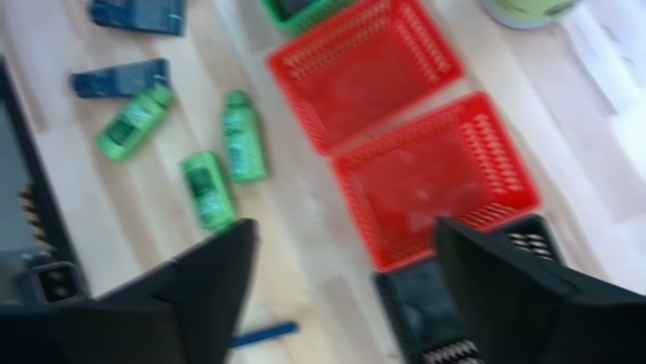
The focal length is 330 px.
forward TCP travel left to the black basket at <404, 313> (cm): 16.8
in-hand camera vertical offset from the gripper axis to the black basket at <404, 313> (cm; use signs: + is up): -18.6
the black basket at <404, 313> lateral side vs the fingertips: right
